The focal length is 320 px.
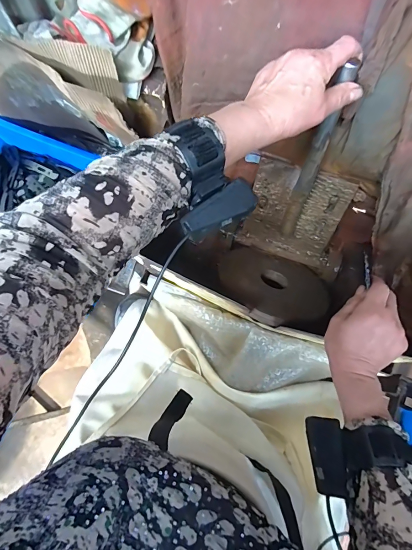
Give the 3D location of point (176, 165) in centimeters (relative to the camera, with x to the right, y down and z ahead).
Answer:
(-2.4, -8.9, 25.7)

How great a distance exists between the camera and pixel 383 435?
312mm

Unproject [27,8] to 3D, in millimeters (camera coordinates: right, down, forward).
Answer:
(-284, -423, 502)

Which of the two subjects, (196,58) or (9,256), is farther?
(196,58)

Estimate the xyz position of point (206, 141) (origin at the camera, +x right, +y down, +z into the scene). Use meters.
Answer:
(0.001, -0.113, 0.268)

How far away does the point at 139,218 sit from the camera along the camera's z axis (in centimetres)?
24.5

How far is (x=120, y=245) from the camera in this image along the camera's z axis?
24.5 centimetres

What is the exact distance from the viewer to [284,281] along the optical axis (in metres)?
0.56

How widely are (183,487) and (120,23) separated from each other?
55.9cm

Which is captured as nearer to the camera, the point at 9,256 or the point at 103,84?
the point at 9,256

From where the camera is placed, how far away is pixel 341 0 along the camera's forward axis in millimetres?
327

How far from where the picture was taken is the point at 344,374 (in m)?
0.36

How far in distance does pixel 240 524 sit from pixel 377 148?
42.5 cm

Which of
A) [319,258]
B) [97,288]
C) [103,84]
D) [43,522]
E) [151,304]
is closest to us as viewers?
[43,522]

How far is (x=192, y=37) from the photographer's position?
1.260 ft

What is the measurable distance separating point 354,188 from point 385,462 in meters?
0.35

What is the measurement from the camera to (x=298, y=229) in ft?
1.83

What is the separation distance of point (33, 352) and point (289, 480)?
17.20 inches

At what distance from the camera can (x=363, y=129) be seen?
39.1cm

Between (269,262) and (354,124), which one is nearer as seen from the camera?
(354,124)

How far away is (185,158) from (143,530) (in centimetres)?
25.9

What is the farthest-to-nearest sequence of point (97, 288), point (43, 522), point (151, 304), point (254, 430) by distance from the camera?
point (151, 304) > point (254, 430) > point (97, 288) > point (43, 522)

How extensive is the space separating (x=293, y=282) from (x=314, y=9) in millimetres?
374
